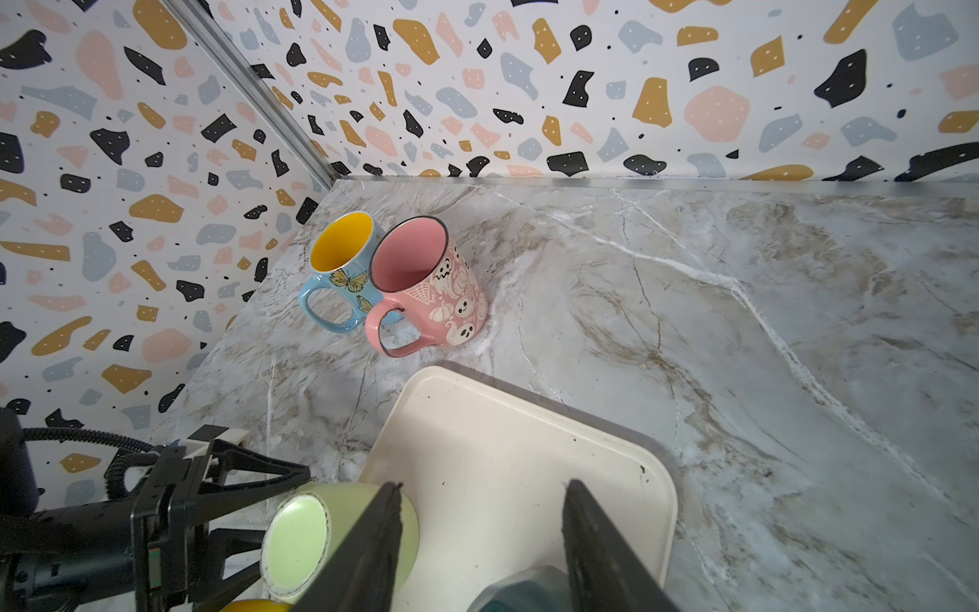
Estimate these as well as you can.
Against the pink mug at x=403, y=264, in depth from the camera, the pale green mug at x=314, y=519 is closer.
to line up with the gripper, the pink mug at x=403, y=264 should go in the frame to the right.
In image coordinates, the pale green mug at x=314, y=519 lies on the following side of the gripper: left.
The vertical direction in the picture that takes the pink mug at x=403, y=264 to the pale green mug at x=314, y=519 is down.
